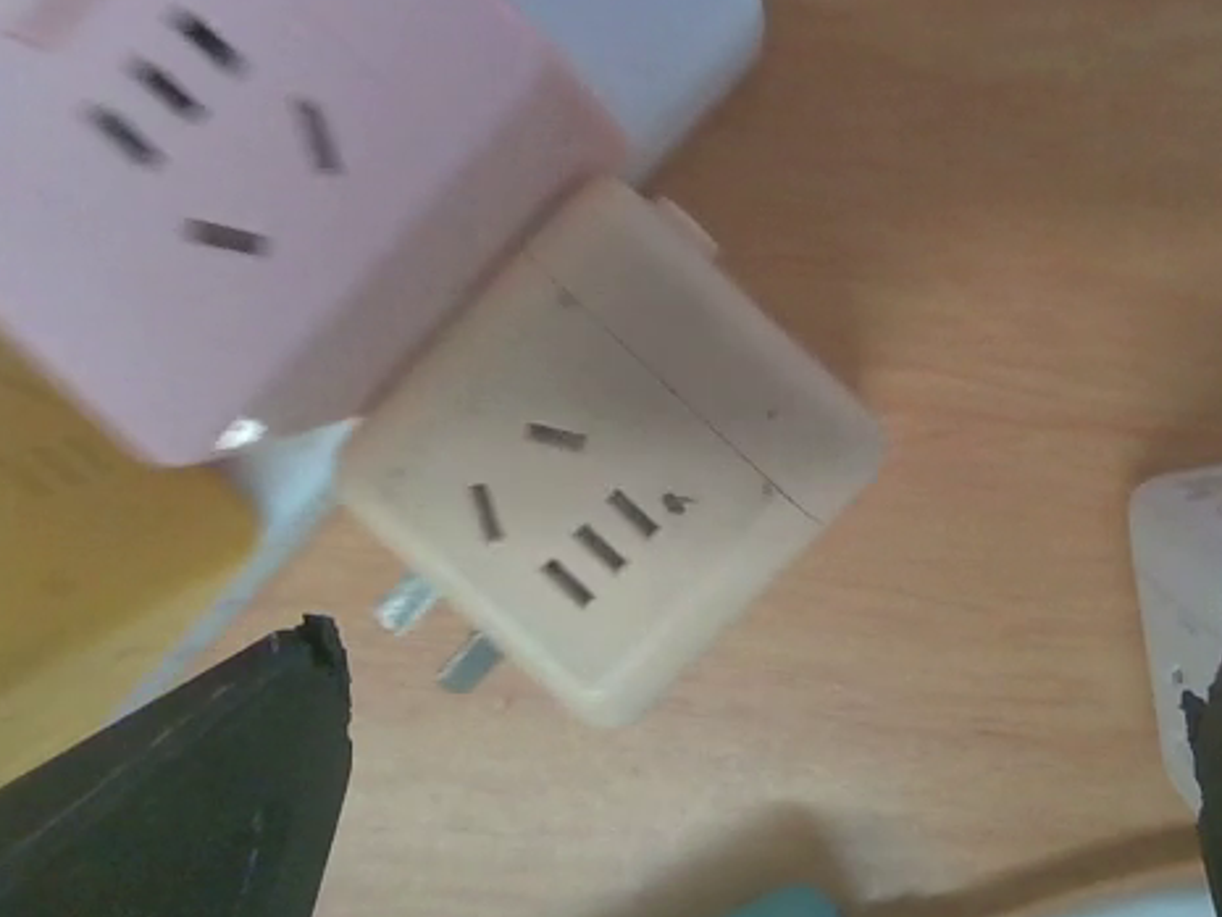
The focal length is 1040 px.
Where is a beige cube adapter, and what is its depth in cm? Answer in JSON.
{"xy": [611, 453], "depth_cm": 13.6}
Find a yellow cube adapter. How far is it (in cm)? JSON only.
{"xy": [80, 558], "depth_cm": 12.2}
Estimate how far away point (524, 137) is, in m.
0.11
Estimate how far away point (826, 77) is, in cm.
19.1
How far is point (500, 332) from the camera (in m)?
0.14
